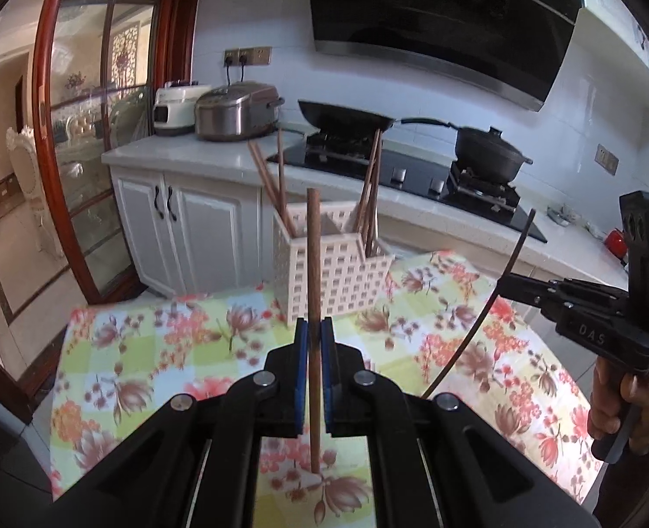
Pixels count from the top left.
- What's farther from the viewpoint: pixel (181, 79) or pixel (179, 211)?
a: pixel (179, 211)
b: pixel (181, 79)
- b
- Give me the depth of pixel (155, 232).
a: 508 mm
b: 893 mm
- b
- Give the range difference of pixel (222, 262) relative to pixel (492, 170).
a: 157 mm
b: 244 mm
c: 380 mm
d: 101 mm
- b
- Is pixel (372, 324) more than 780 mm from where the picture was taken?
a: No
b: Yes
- a
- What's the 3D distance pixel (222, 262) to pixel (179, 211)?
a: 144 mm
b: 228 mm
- b
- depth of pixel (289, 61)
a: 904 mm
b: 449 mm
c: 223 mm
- a
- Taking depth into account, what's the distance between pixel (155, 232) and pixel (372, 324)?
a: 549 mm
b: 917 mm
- b
